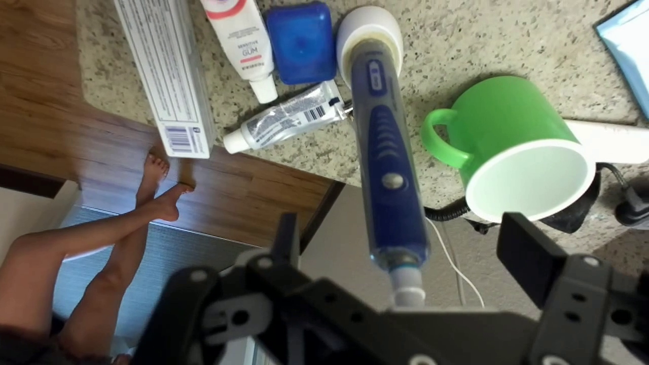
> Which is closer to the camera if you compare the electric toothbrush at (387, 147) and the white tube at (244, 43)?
The electric toothbrush.
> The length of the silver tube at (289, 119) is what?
10.1 centimetres.
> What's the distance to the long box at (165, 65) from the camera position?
24.4 centimetres.
